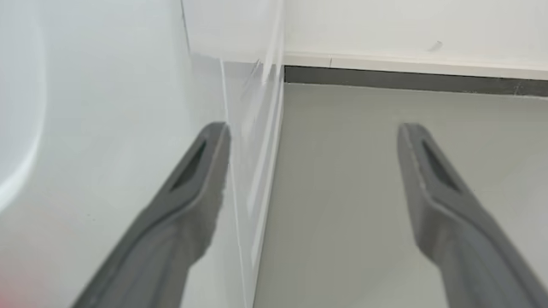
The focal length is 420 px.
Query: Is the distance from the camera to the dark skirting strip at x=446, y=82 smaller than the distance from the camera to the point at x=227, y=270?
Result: No.
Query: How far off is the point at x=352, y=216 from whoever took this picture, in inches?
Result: 26.0in.
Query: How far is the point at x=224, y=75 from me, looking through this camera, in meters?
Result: 0.278m.
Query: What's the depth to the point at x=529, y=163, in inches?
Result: 28.4in.
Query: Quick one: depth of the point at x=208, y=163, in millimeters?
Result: 96mm.
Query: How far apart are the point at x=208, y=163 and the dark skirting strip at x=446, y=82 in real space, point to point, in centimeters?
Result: 87.8cm.
